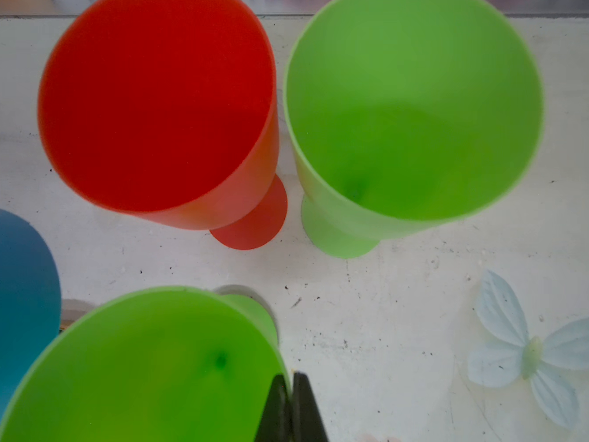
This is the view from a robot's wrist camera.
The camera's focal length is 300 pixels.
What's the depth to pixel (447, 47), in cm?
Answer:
Around 11.7 cm.
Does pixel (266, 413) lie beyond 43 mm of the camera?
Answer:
Yes.
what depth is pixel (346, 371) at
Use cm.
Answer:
Its depth is about 23.8 cm.
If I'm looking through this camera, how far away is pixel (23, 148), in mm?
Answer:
281 mm from the camera.
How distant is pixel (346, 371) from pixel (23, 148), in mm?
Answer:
About 354 mm, straight-line.
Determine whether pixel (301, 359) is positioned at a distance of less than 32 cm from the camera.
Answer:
Yes.
